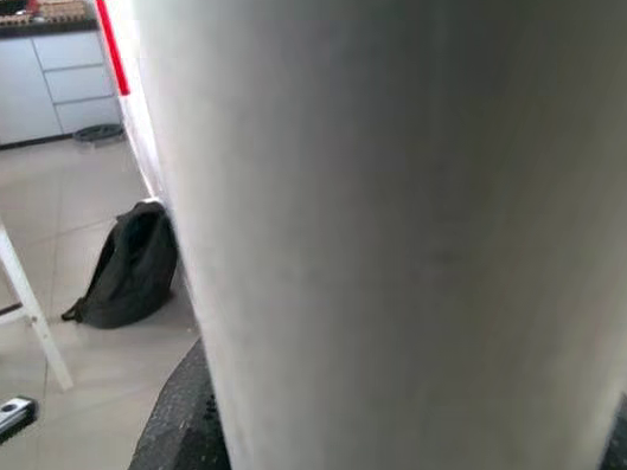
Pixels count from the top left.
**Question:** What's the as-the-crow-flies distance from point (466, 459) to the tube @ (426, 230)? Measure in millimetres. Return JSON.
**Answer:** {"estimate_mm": 33}

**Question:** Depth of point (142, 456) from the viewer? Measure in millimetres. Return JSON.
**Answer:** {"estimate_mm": 65}

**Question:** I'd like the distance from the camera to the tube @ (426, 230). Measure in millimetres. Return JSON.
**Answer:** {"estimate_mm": 49}

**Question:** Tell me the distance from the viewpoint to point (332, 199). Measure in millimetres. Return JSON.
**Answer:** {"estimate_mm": 50}

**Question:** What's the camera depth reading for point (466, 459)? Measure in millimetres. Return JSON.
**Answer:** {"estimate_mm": 62}

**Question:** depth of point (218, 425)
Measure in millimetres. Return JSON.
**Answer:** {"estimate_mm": 68}

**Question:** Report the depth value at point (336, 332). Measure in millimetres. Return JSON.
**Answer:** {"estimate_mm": 56}

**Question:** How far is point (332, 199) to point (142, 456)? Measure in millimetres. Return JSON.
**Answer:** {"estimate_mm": 43}

